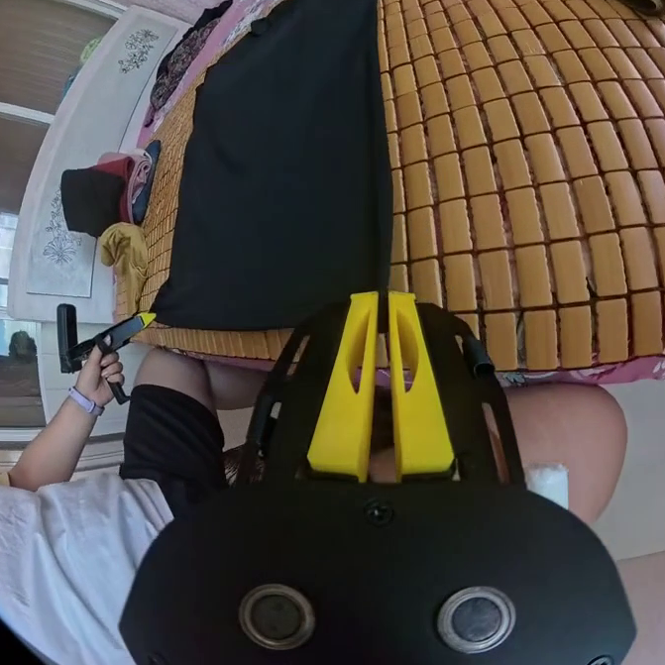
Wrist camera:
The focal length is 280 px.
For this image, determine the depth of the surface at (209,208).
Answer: Looks like 34.6 centimetres.
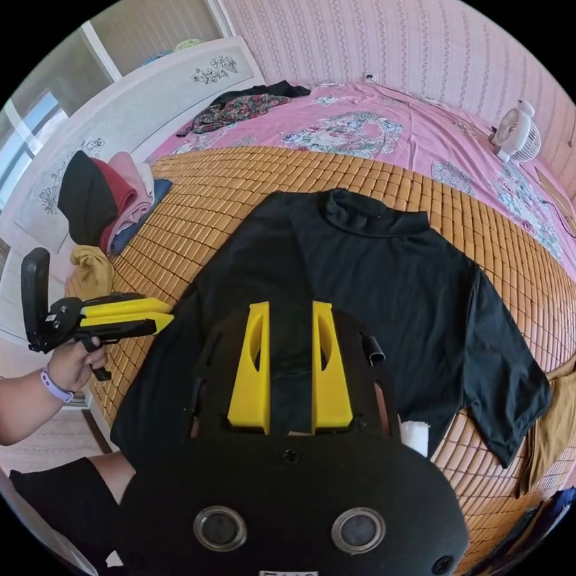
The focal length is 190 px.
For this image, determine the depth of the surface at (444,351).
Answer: Looks like 19.3 centimetres.
